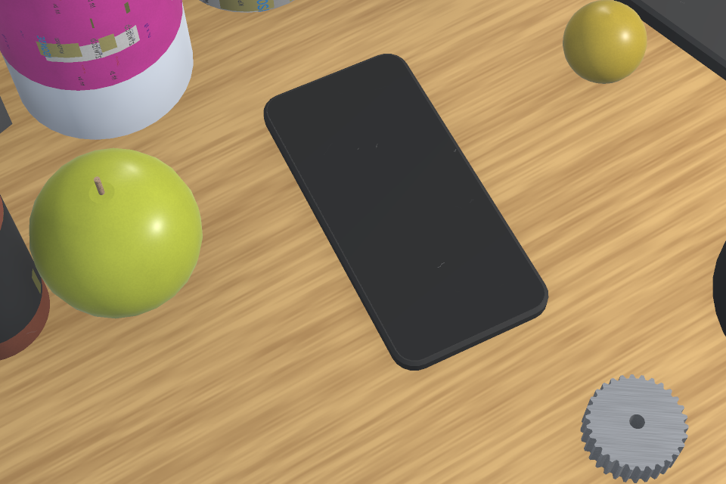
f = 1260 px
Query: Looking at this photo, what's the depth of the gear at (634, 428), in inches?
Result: 20.2 inches
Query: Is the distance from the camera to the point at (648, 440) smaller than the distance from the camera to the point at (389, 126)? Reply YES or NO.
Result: YES
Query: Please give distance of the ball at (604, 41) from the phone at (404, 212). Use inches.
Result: 4.8 inches
